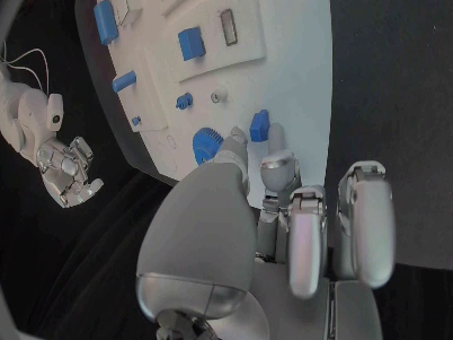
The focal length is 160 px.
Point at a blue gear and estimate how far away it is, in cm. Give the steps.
Pixel: (206, 142)
Opposite edges: (197, 161), (212, 130)
Span in the image = √((212 − 197)² + (161 − 130)²) = 34 px
Physical span ≈ 4.4 cm
Distance = focal length × physical span ÷ span in the image = 160 × 4.4 ÷ 34 = 20.7 cm
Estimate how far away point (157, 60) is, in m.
0.173
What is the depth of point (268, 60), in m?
0.120
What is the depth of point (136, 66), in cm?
18.3
